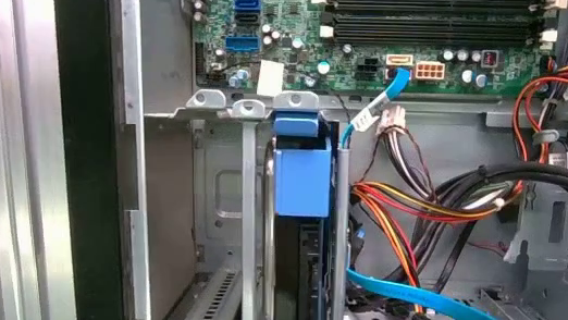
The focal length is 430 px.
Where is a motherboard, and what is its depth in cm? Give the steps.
Location: (341, 8)
Edges: (191, 9), (557, 15)
Apparent size = √((557 − 191)² + (15 − 9)²) = 366 px
Physical size ≈ 24.1 cm
Depth = focal length × physical size ÷ apparent size = 430 × 24.1 ÷ 366 = 28.3 cm
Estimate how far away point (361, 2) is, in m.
0.284
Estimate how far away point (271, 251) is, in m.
0.180
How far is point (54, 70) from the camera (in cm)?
32.4
